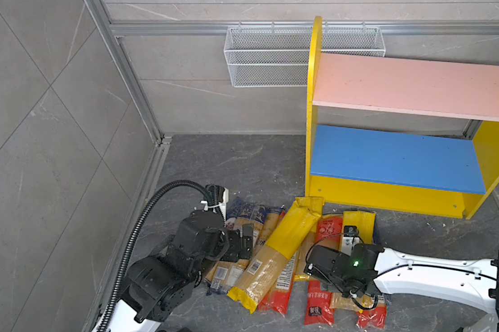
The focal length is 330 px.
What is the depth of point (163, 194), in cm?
48.2
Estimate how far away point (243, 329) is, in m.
0.81
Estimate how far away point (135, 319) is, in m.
0.43
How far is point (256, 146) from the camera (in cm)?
119.8
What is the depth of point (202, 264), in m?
0.53
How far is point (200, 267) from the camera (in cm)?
52.2
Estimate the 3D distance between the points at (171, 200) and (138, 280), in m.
0.62
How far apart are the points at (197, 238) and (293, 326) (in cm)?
45.8
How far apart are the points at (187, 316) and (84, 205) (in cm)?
38.7
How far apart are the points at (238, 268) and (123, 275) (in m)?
0.44
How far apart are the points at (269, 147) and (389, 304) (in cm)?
65.1
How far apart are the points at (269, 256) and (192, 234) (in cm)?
40.2
